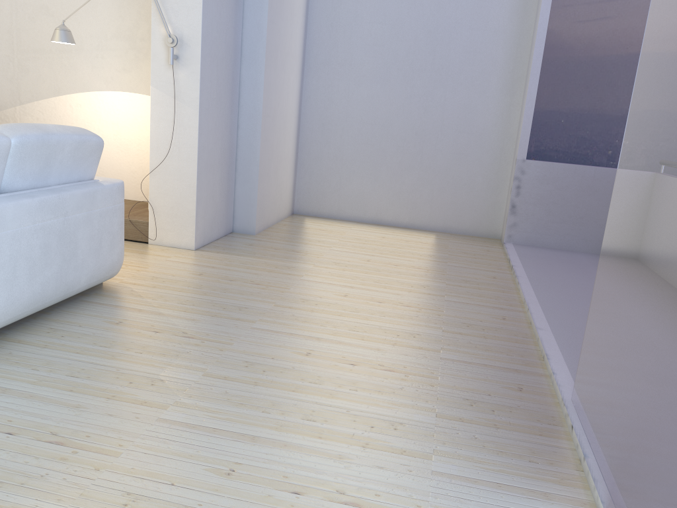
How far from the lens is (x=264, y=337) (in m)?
2.69

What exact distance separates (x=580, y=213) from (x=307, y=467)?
4067mm

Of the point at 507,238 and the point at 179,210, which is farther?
the point at 507,238

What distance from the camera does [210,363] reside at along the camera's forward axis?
237 cm

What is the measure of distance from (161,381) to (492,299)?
215 cm

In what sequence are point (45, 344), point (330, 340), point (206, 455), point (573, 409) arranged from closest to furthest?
point (206, 455) < point (573, 409) < point (45, 344) < point (330, 340)

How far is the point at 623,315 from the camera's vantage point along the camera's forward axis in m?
1.77

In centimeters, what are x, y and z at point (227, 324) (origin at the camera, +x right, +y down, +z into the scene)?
(-53, 34, 280)

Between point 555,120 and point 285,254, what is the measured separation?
623cm

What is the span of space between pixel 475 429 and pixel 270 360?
2.87ft

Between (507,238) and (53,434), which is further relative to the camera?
(507,238)

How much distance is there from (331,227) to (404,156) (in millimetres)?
994

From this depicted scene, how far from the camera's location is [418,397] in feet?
7.35

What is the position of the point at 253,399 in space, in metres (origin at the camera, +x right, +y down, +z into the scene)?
(-0.31, 0.52, 2.11)

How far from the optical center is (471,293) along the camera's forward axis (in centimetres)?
368

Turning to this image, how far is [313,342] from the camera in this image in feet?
8.77

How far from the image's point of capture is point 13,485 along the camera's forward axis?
1548 millimetres

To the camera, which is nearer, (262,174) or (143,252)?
(143,252)

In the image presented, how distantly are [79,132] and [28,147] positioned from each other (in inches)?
15.4

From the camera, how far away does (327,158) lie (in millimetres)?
5701

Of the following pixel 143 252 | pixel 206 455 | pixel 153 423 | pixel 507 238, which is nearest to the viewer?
pixel 206 455

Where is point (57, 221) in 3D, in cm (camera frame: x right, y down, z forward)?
(-125, -14, 261)

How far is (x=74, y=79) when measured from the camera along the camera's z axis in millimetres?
4768
